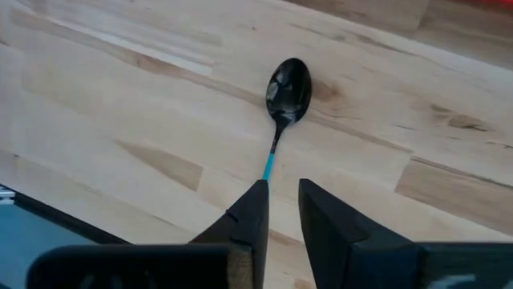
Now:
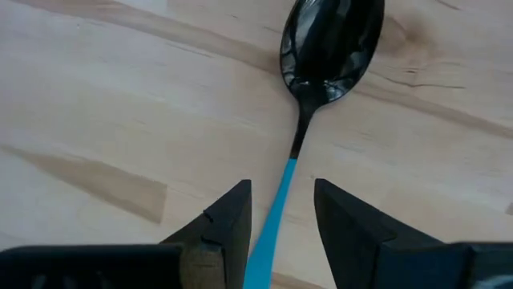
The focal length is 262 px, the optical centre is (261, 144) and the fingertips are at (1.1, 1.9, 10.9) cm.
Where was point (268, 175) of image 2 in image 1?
[258, 162]
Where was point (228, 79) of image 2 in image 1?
[238, 109]
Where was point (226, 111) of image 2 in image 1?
[237, 126]
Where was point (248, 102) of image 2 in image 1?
[248, 122]
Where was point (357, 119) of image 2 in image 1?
[306, 133]
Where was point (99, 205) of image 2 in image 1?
[162, 178]
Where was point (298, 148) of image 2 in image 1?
[275, 147]
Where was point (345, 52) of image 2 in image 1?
[295, 99]
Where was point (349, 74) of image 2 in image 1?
[298, 109]
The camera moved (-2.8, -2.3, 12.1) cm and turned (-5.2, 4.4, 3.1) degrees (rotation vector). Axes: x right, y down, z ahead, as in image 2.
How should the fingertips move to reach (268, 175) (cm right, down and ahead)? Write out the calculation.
In image 1: (258, 162)
Lens distortion: small
Corrected for the turn = (258, 162) rotated by (5.2, -4.4, -3.1) degrees = (238, 139)
Shift in y = 139 - 175 = -36 px
Pixels from centre = 139 - 144 = -5 px
Depth = (focal length * move down - pixels from centre * move ahead) / shift = (262 * (-2.3) - (-5) * 12.1) / (-36) = (-602.6 - (-60.5)) / (-36) = -542.1 / (-36) = 15.1 cm
Right of the camera = (x - centre x) * depth / focal length = (268 - 261) * 15.1 / 262 = 0.4 cm
Down from the camera = (y - centre y) * depth / focal length = (175 - 144) * 15.1 / 262 = 1.8 cm
Offset = (right, down, depth) - fingertips = (0.4, 1.8, 15.1) - (1.1, 1.9, 10.9) = (-0.7, -0.1, 4.2) cm
Between the fingers? no
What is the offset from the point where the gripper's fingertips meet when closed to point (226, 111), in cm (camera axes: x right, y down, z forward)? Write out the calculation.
In image 1: (237, 126)
Lens distortion: small, but the shift is too small to rely on once the turn is undone
Depth by eye ~ 14.7 cm
Right of the camera = (x - centre x) * depth / focal length = (226 - 261) * 14.7 / 262 = -2.0 cm
Down from the camera = (y - centre y) * depth / focal length = (111 - 144) * 14.7 / 262 = -1.9 cm
Offset = (right, down, depth) - fingertips = (-2.0, -1.9, 14.7) - (1.1, 1.9, 10.9) = (-3.1, -3.8, 3.8) cm
Between the fingers? no
